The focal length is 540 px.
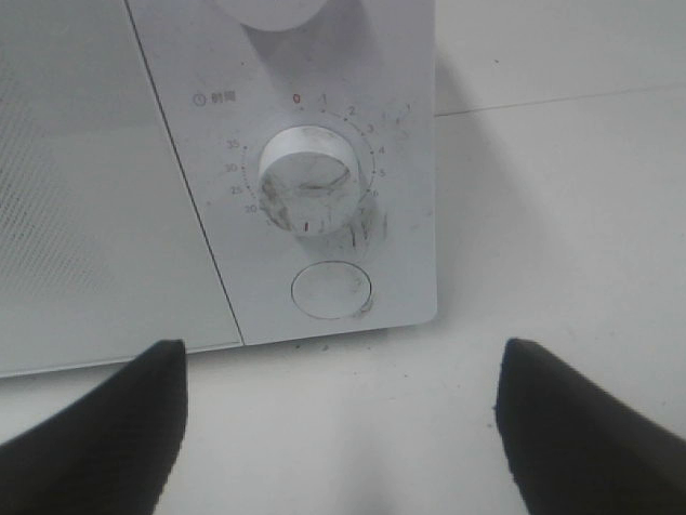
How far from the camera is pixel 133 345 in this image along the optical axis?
25.8 centimetres

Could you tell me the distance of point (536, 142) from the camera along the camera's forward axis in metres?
0.41

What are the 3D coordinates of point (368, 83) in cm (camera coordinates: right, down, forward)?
(0.9, -5.9, 18.0)

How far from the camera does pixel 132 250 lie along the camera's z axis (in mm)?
223

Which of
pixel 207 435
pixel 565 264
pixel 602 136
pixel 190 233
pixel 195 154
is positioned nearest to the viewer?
pixel 195 154

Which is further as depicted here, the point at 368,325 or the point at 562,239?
the point at 562,239

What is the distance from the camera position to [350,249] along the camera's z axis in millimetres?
226

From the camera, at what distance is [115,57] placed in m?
0.17

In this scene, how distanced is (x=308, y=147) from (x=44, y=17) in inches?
3.52

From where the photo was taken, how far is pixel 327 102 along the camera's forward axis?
184 millimetres

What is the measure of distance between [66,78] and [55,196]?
49mm

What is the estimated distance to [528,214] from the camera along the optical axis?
340 millimetres

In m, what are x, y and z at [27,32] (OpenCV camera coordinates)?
(-0.098, -0.070, 0.168)

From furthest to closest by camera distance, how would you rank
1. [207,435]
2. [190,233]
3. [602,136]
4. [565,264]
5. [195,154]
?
[602,136]
[565,264]
[207,435]
[190,233]
[195,154]

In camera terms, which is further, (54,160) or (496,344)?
(496,344)

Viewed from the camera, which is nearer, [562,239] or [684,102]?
[562,239]

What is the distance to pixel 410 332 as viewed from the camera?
0.28 m

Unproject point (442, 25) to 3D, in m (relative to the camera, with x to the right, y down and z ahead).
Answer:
(0.121, -0.283, 0.652)

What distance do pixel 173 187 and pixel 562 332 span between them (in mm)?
191

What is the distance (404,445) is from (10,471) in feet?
0.60

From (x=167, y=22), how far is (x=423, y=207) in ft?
0.37

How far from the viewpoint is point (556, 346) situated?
0.26 meters

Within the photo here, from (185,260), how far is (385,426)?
0.11 m
